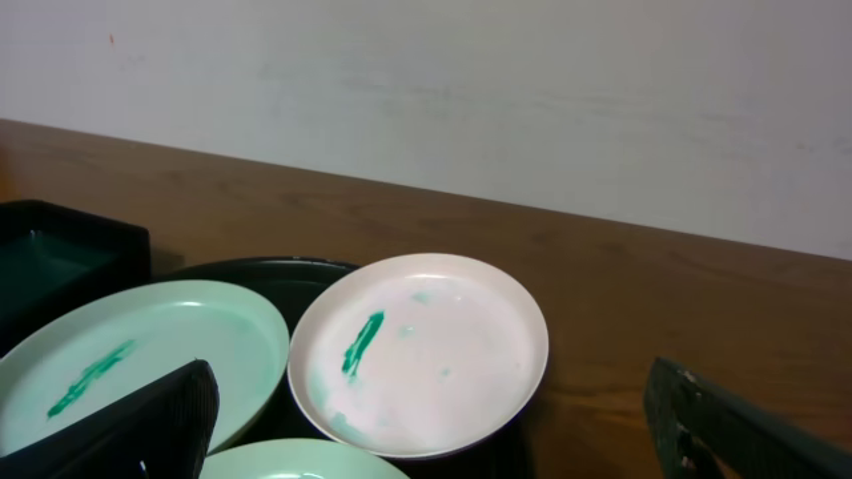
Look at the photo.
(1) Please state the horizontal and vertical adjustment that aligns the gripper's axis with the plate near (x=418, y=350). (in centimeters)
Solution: Left: 0.4 cm, down: 14.1 cm.
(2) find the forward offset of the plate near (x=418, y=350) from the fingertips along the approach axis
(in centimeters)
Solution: 18.9 cm.
